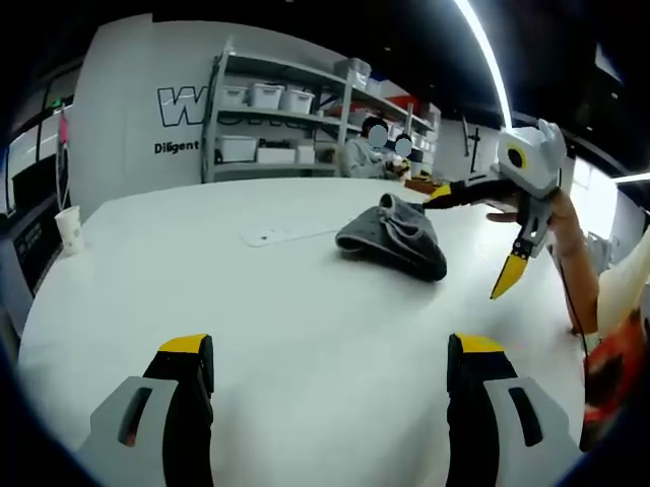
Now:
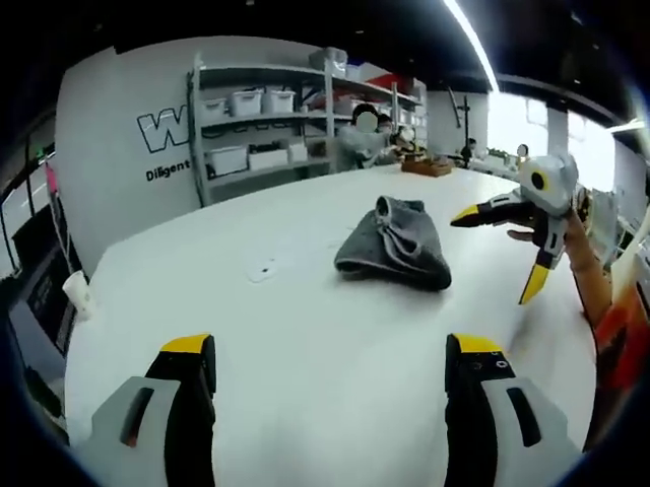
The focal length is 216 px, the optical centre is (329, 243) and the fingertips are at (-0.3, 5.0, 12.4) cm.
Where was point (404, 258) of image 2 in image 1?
[404, 240]
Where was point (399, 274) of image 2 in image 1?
[397, 258]
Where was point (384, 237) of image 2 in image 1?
[386, 225]
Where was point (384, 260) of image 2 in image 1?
[384, 242]
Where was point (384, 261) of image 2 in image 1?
[384, 243]
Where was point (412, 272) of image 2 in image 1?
[410, 256]
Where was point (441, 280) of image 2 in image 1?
[437, 269]
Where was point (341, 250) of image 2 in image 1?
[343, 229]
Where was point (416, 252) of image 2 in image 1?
[417, 235]
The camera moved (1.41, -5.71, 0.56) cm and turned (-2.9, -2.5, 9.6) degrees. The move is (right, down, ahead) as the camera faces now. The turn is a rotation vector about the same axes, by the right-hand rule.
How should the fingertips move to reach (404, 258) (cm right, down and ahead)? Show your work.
Same point in image 1: (404, 240)
Lens distortion: small
Without the rotation = (404, 240) rotated by (2.9, 2.5, -9.6) degrees = (412, 215)
Parallax in y = 215 - 258 = -43 px
Pixels from centre = 215 - 243 = -28 px
Depth = (focal length * move down - pixels from centre * move ahead) / parallax = (216 * (-5.71) - (-28) * 0.56) / (-43) = (-1233.36 - (-15.68)) / (-43) = -1217.68 / (-43) = 28.3 cm
Right of the camera: about 10.4 cm
Down from the camera: about 2.0 cm
From the fingertips = (right, down, depth) - fingertips = (10.4, 2.0, 28.3) - (-0.3, 5.0, 12.4) = (10.7, -3.0, 15.9) cm
Between the fingers? no
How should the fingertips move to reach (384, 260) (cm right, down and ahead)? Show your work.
Same point in image 1: (384, 242)
Lens distortion: small
Without the rotation = (384, 242) rotated by (2.9, 2.5, -9.6) degrees = (392, 221)
Parallax in y = 221 - 260 = -39 px
Pixels from centre = 221 - 243 = -22 px
Depth = (focal length * move down - pixels from centre * move ahead) / parallax = (216 * (-5.71) - (-22) * 0.56) / (-39) = (-1233.36 - (-12.32)) / (-39) = -1221.04 / (-39) = 31.3 cm
Right of the camera: about 8.2 cm
Down from the camera: about 2.5 cm
From the fingertips = (right, down, depth) - fingertips = (8.2, 2.5, 31.3) - (-0.3, 5.0, 12.4) = (8.5, -2.5, 18.9) cm
Between the fingers? no
